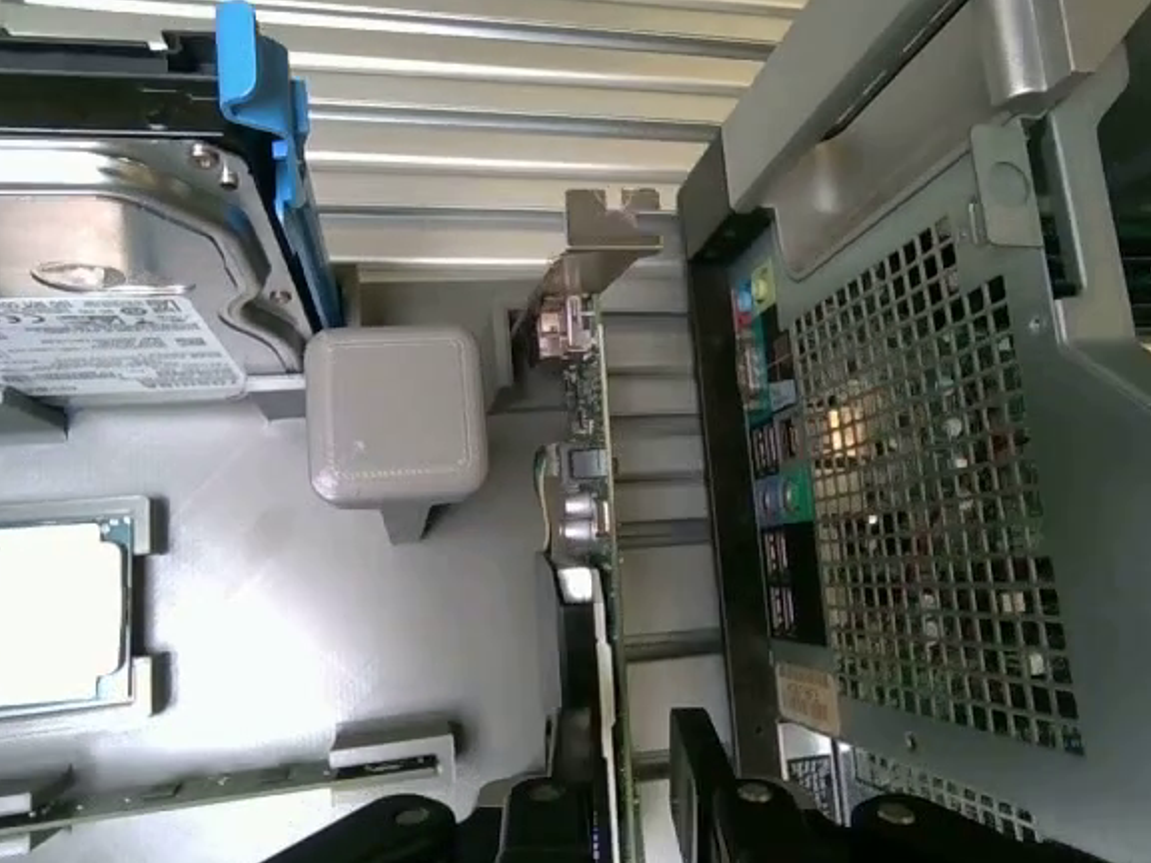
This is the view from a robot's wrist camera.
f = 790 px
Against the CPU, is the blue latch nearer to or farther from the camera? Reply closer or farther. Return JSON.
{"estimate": "closer"}
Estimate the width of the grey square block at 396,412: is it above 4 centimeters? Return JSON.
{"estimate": false}
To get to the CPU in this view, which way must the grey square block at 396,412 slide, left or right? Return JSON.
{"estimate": "left"}
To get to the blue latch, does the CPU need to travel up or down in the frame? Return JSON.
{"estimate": "up"}
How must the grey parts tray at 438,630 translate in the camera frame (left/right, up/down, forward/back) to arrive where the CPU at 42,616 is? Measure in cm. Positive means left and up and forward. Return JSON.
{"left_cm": 11, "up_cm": 1, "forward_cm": -3}
